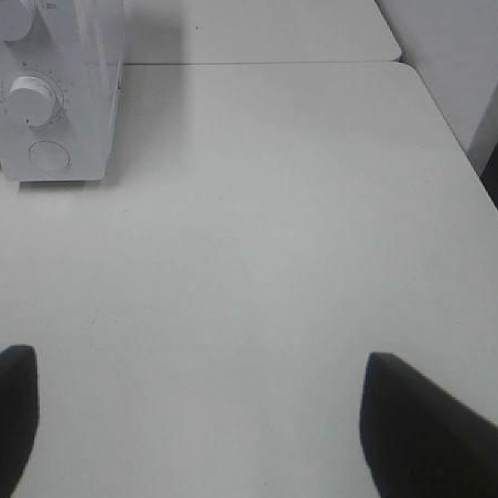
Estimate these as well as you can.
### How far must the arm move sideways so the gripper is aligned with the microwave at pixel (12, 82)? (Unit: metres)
left 0.145

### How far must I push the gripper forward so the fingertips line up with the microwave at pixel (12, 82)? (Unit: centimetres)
35.8

